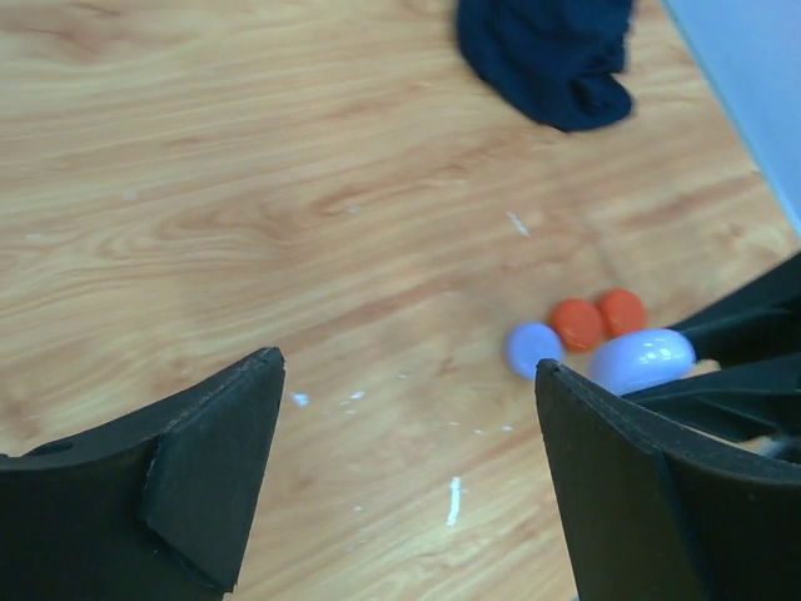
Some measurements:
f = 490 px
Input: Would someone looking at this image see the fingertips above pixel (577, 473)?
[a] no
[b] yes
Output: b
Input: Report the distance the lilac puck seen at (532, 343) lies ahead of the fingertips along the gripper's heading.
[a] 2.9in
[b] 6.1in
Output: b
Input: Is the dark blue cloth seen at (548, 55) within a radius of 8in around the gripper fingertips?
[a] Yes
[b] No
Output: b
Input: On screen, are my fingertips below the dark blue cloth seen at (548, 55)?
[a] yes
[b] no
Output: a
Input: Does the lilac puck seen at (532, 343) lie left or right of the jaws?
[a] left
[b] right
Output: b
